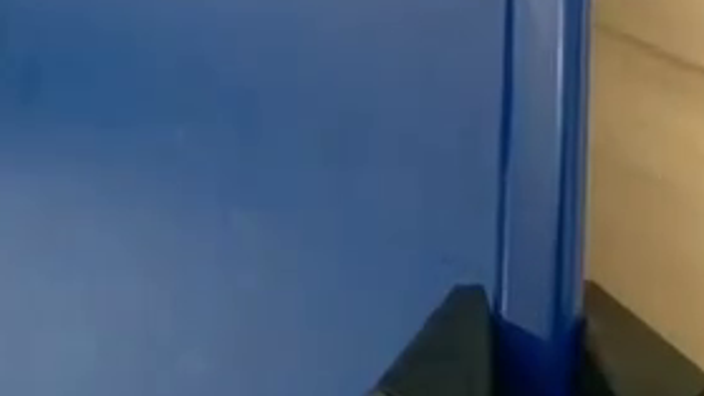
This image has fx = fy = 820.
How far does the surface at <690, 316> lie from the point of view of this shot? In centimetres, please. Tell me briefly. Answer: 16.0 cm.
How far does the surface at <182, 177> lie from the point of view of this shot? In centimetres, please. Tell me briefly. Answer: 19.6 cm.
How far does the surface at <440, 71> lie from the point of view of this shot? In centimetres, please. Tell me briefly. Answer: 16.0 cm.
